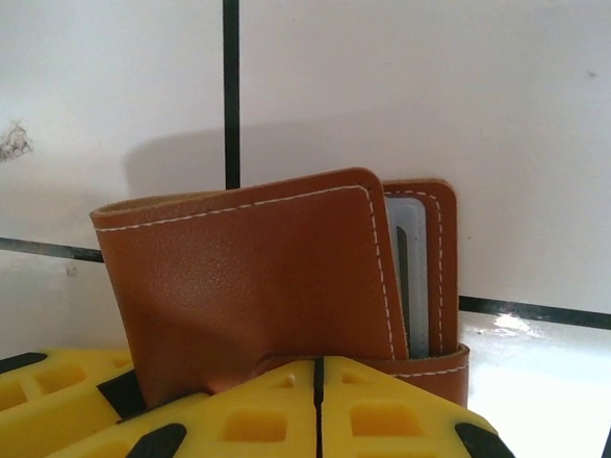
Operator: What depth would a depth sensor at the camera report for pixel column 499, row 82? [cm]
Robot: ~7.7cm
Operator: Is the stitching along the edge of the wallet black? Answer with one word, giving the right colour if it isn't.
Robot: White
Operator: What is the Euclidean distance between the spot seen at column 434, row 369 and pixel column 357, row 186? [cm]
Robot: ~4.1cm
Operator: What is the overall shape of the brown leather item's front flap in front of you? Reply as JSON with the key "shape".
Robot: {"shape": "rectangular with rounded corners"}
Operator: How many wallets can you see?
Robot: Just one wallet.
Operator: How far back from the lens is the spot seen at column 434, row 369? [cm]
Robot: ~8.5cm
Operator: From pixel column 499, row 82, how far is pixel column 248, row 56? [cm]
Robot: ~5.0cm
